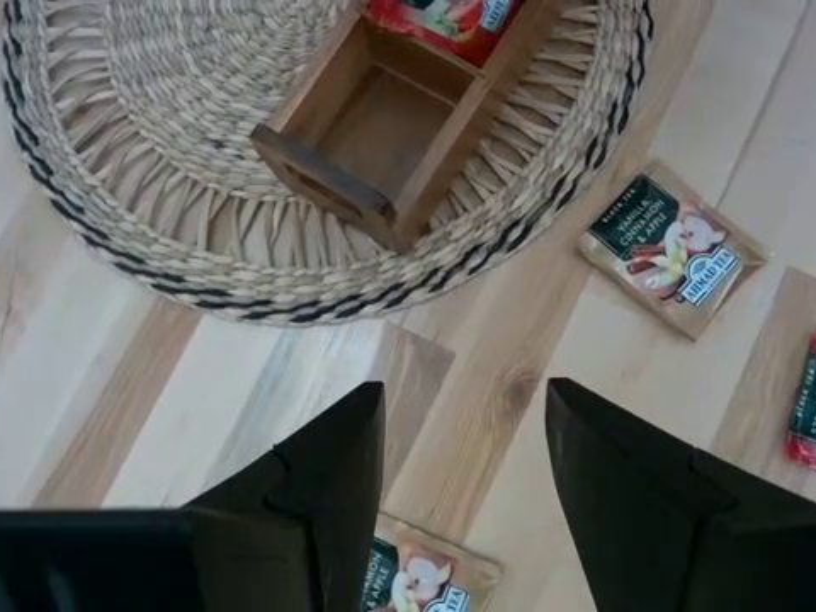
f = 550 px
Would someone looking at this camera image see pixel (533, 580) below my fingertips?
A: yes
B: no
A
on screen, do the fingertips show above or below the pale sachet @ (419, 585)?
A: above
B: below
A
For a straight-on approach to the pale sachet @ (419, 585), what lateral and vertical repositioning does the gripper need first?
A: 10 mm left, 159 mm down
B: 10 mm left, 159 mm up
A
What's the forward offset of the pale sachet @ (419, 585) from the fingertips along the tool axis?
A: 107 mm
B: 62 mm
A
